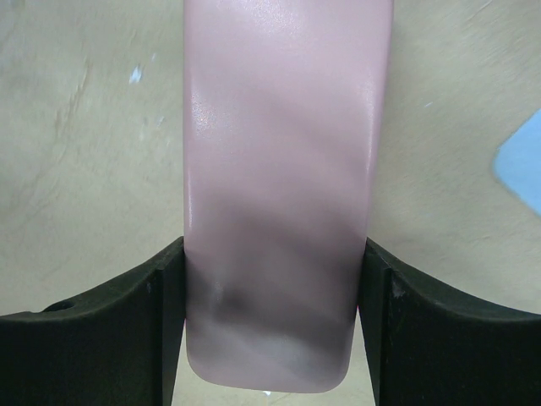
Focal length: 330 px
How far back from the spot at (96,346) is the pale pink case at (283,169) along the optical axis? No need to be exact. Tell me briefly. Something like 5 centimetres.
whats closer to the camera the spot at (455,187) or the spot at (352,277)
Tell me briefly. Looks like the spot at (352,277).
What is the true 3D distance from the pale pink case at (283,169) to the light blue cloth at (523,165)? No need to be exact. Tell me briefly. Looks like 12 centimetres.
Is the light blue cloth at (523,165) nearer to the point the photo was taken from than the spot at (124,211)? yes
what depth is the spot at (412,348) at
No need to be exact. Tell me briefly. The camera is 8 centimetres from the spot at (412,348).
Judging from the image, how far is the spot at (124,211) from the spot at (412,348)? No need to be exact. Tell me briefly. They're about 16 centimetres apart.
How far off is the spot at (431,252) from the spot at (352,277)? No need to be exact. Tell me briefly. Just about 8 centimetres.
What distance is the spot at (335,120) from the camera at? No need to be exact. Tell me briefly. Approximately 11 centimetres.
